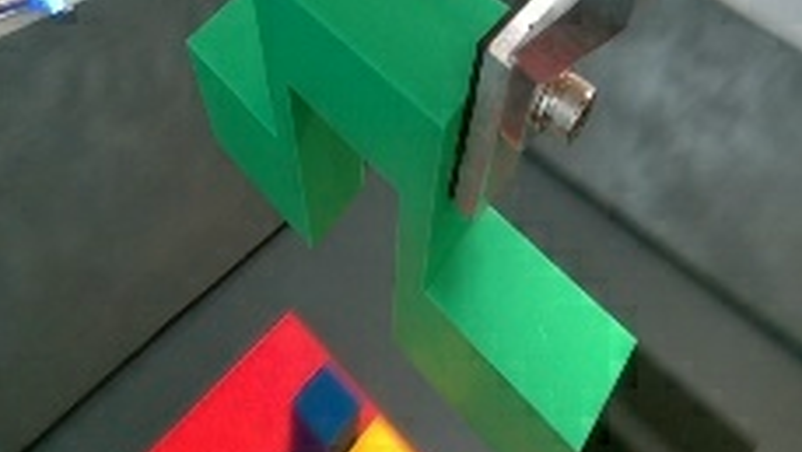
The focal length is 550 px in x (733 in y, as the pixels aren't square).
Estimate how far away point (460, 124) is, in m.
0.121
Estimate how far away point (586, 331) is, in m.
0.155
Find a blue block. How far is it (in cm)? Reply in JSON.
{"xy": [323, 411], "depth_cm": 31.2}
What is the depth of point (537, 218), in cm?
58.3
